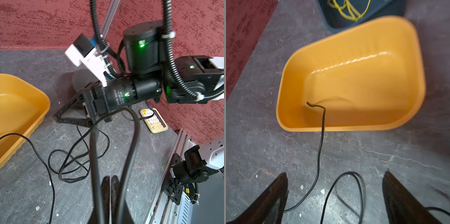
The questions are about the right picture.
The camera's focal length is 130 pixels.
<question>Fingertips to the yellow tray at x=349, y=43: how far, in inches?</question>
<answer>8.8 inches</answer>
